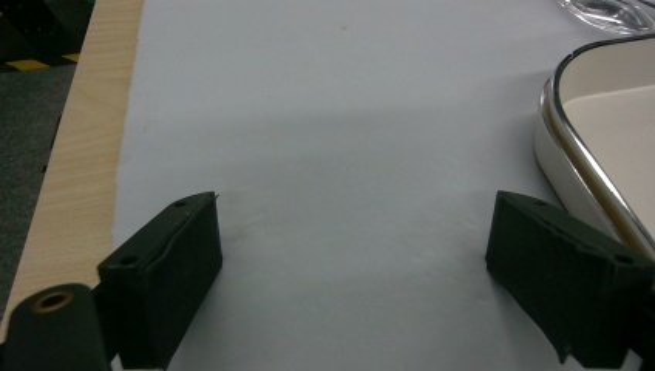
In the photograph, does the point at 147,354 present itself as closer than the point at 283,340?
Yes

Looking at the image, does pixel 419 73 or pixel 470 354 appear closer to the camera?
pixel 470 354

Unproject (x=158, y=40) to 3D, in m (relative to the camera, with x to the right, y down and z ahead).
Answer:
(-0.076, -0.065, 0.151)

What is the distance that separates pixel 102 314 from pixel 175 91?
0.326ft

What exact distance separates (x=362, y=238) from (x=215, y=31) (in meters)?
0.12

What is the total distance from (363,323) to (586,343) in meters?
0.05

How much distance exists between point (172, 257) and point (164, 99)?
0.09 meters

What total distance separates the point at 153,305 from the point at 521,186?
4.46 inches

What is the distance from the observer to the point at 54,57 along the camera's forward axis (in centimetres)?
109.2

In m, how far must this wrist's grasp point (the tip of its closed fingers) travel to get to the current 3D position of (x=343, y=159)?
0.02

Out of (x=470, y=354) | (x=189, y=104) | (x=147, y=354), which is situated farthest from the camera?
(x=189, y=104)

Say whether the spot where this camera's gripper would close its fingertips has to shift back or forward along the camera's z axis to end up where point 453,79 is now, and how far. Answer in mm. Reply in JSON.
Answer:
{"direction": "forward", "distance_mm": 26}

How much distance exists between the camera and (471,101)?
0.435ft

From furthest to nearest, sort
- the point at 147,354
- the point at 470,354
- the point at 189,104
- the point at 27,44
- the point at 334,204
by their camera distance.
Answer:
the point at 27,44, the point at 189,104, the point at 334,204, the point at 470,354, the point at 147,354

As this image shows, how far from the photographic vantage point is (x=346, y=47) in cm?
14.8

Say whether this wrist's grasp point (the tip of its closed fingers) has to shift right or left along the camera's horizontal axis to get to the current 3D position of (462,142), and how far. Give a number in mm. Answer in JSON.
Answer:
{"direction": "right", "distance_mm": 40}

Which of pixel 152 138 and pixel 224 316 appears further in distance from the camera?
pixel 152 138

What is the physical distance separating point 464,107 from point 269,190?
8.2 cm

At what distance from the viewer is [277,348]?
91 millimetres

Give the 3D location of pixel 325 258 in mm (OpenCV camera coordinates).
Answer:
(0, 23, 103)

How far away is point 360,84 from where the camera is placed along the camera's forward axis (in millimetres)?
137

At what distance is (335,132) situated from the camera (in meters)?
0.13

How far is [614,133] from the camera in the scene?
0.387ft

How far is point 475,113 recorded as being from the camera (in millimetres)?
129

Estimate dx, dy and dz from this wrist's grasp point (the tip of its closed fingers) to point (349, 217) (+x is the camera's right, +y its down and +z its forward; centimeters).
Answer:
(-0.3, 0.4, -0.3)

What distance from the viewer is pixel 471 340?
91 mm

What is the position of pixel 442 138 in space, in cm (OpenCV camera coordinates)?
(4.3, -1.7, 12.4)
